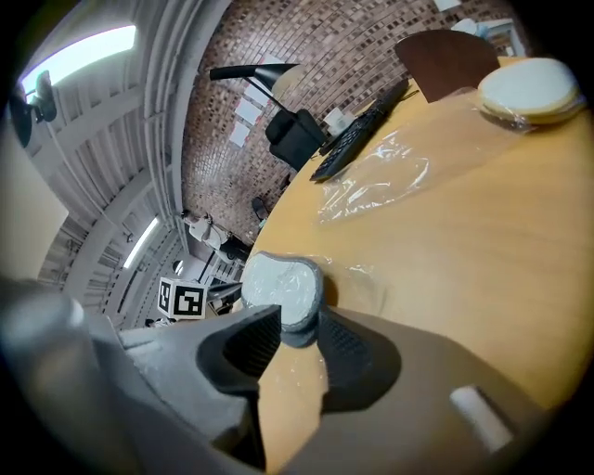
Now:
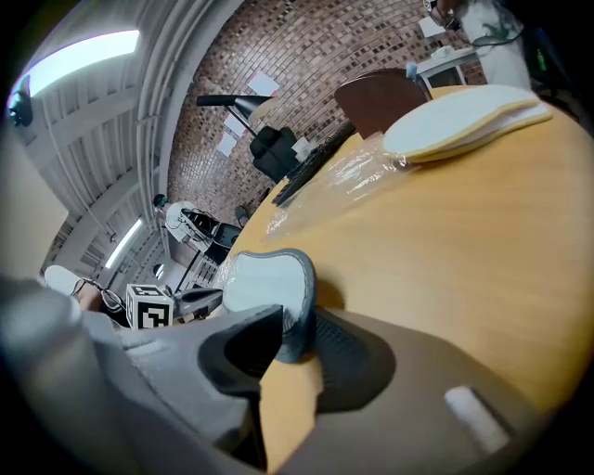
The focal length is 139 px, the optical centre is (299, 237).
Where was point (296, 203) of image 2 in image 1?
[359, 172]
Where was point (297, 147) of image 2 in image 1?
[330, 119]
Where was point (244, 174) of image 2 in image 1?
[259, 164]
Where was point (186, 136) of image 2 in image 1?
[196, 130]
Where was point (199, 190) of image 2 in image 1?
[213, 184]
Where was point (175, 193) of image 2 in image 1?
[190, 189]
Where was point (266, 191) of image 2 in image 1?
[286, 179]
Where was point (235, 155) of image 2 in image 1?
[249, 144]
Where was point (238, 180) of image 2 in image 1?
[254, 170]
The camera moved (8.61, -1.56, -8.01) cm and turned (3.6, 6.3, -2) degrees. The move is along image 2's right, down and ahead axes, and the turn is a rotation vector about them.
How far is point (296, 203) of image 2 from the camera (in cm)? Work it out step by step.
Match in image 1: (359, 172)
Lens distortion: too large to triangulate
Depth: about 30.8 cm
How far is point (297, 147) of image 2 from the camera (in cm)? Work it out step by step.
Match in image 1: (330, 119)
Lens distortion: too large to triangulate
Depth: about 52.4 cm
